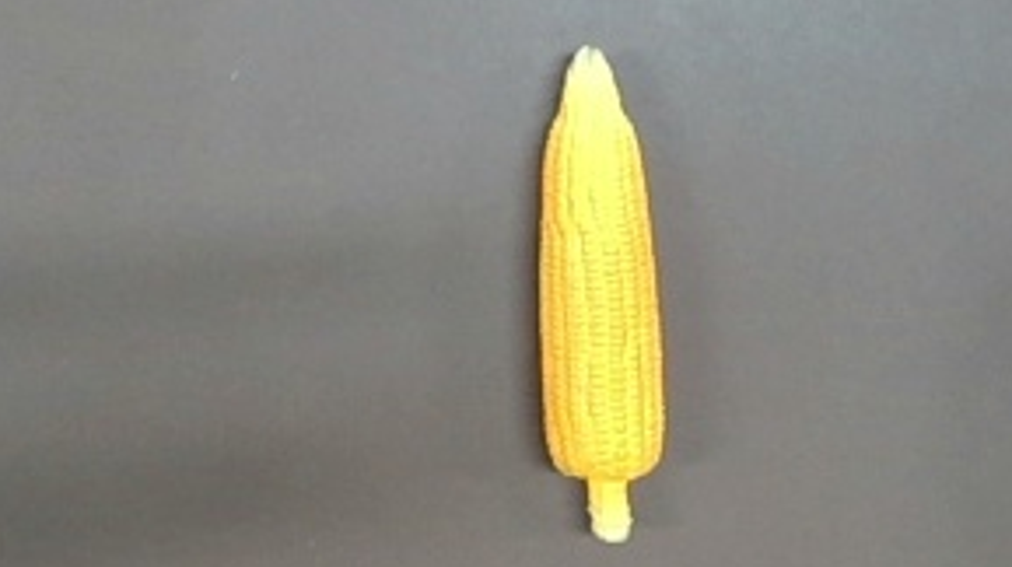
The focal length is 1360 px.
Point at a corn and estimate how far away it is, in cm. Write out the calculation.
Location: (593, 281)
Edge pixels: (587, 47), (609, 540)
Size in pixels = sqrt((609 - 587)**2 + (540 - 47)**2) = 493 px
Real size ~ 20.8 cm
Depth = focal length * real size / size in pixels = 1360 * 20.8 / 493 = 57.4 cm
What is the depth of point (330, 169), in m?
0.584
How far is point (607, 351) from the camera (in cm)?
55.4
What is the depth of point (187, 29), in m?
0.575
